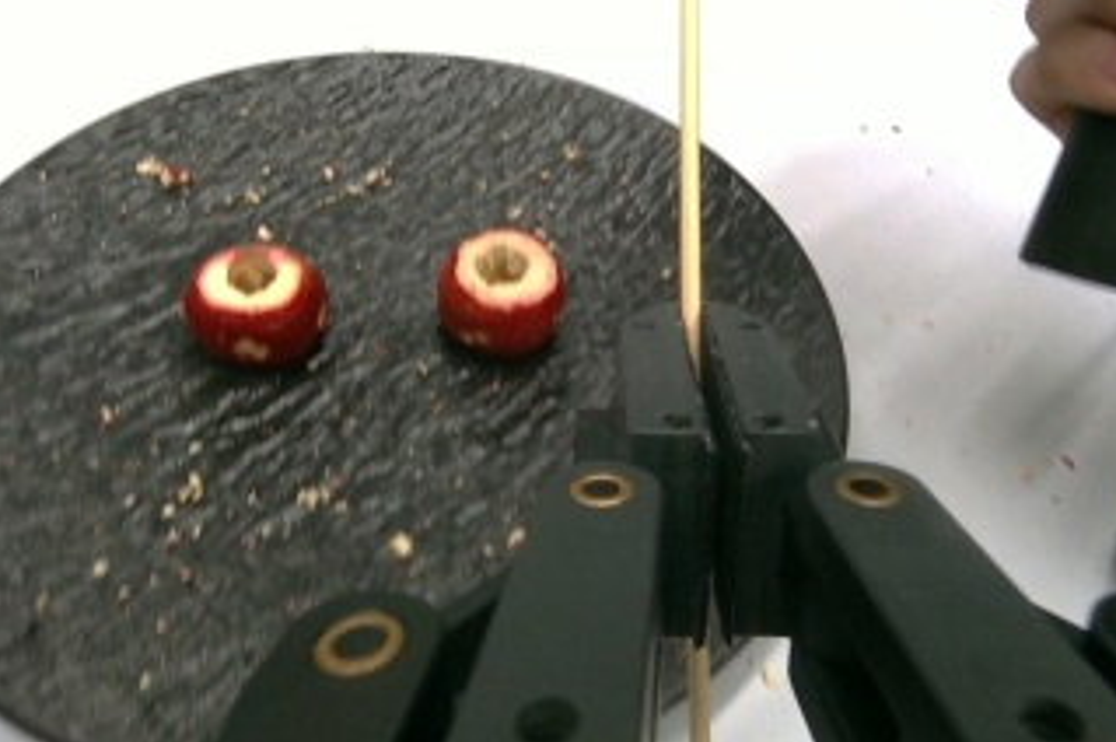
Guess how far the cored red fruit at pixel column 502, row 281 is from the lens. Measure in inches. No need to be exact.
7 inches
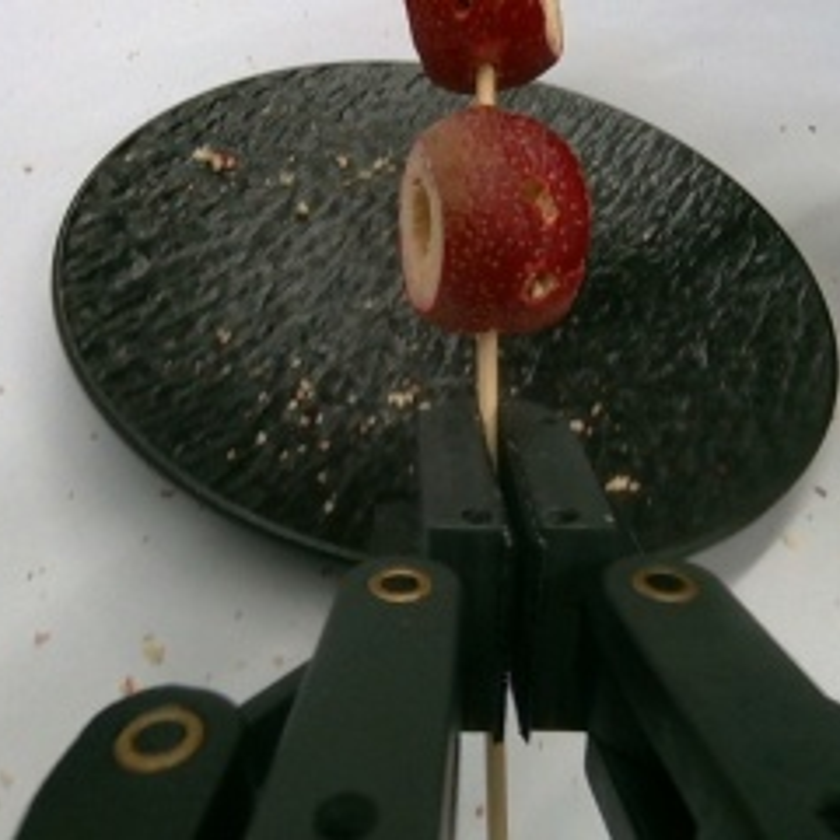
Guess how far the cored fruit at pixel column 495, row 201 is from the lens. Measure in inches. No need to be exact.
3 inches
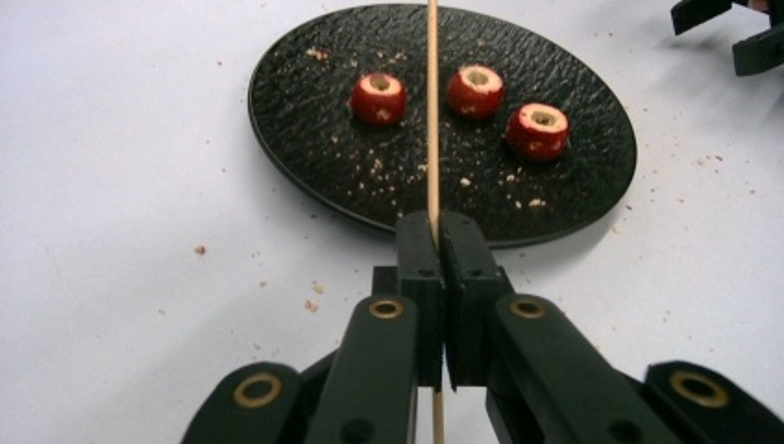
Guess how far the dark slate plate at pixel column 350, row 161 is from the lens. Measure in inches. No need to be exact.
8 inches
